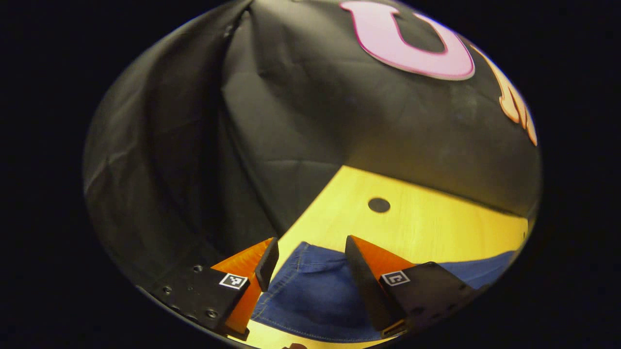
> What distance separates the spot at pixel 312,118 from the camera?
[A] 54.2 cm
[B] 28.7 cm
A
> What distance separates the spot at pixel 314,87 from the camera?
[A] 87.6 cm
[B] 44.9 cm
B
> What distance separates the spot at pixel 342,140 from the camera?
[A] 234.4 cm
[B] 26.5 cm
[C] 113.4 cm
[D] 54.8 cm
D
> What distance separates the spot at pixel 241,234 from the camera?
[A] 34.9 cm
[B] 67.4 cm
B
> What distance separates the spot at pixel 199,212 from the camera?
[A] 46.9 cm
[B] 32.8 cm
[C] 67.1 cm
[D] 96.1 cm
A
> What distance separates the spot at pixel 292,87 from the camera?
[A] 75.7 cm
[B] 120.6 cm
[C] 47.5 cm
C
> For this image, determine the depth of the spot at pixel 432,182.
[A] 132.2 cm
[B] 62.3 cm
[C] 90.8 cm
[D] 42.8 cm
D
